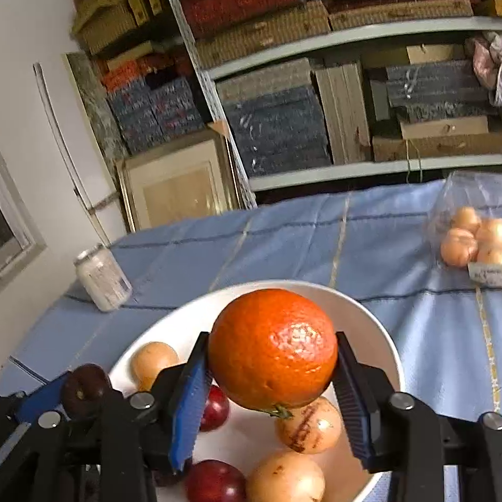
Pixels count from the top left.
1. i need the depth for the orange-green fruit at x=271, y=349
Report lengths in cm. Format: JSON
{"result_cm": 9.3}
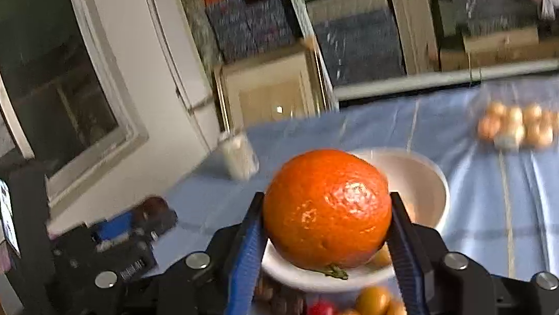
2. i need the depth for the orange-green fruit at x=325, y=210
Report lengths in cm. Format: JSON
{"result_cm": 9.6}
